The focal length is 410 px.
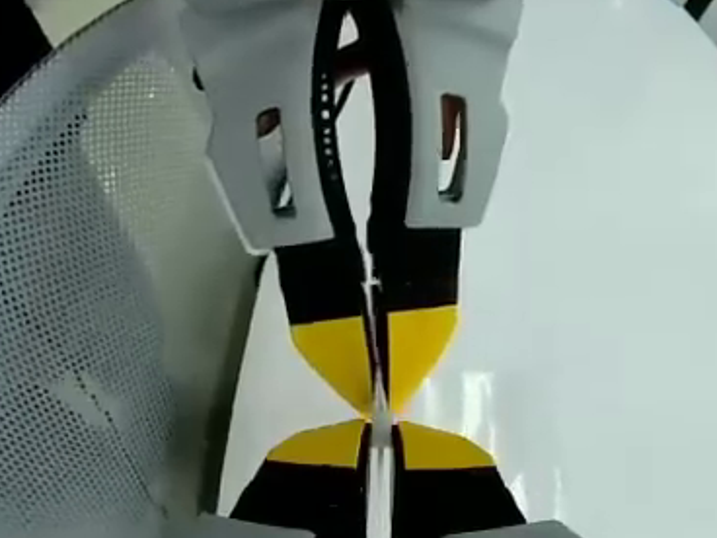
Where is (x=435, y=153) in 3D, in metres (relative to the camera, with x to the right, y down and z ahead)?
(0.020, -0.031, 0.104)

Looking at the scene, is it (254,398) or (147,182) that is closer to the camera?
(147,182)

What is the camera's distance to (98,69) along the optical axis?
160 mm

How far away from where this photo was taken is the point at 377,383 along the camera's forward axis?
0.13 meters

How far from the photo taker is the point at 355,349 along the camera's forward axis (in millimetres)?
128

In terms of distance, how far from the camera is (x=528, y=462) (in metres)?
0.24

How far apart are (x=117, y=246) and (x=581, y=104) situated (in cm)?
50.2

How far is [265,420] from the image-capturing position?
0.23m

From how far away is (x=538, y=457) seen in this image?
24.1cm

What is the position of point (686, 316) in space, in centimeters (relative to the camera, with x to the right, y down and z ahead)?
(32.7, 5.8, 31.5)

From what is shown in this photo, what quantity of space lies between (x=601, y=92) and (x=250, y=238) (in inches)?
21.26

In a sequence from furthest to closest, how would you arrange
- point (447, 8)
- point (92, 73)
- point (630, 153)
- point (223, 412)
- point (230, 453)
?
point (630, 153) > point (223, 412) > point (230, 453) > point (92, 73) > point (447, 8)

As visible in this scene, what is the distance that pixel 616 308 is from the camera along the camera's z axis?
11.90 inches

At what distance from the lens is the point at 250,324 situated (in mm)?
256

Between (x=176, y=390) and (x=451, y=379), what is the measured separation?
0.17 metres

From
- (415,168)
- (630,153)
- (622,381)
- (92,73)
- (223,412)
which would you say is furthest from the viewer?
(630,153)

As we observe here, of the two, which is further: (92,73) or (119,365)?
(119,365)

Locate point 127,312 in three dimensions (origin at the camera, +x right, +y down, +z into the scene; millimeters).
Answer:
(-123, 26, 195)

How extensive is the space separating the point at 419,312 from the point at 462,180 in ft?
0.14

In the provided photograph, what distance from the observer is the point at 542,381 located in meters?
0.26

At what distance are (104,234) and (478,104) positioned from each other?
0.19m

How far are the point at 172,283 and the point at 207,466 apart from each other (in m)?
0.11

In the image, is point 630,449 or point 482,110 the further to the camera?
point 630,449
